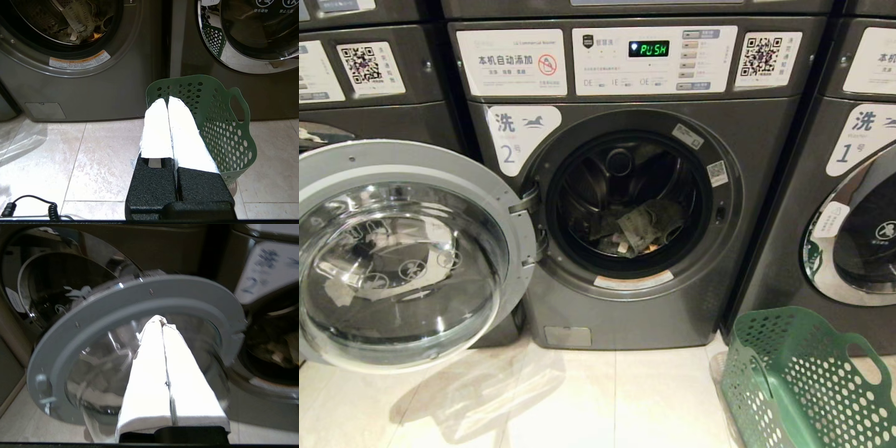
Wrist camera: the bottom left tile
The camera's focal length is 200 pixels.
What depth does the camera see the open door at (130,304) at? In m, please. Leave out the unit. 0.318
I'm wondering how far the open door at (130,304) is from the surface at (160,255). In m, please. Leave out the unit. 0.190
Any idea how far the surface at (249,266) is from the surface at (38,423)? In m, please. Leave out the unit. 1.144
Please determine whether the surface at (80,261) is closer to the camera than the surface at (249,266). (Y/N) N
